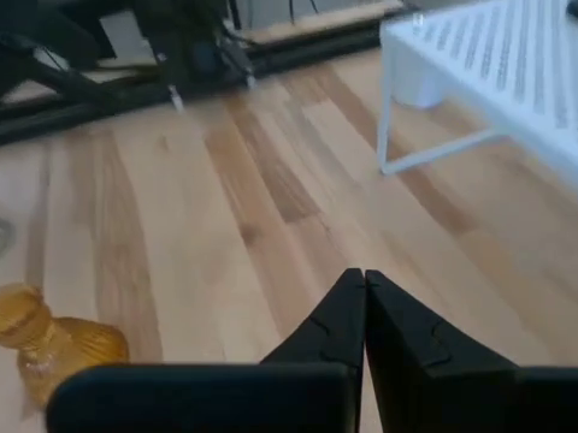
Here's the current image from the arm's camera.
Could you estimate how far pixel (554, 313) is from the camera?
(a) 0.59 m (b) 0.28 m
b
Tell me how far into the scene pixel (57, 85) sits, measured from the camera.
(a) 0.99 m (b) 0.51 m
b
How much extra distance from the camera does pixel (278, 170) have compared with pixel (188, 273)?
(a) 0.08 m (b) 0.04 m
a
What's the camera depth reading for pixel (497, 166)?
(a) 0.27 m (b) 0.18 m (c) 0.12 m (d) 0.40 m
d
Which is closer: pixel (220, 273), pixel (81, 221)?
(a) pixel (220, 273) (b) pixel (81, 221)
a
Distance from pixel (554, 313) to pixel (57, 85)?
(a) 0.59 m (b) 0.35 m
a
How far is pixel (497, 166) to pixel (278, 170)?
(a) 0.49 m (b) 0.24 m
b
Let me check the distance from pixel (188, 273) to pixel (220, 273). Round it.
0.03 m
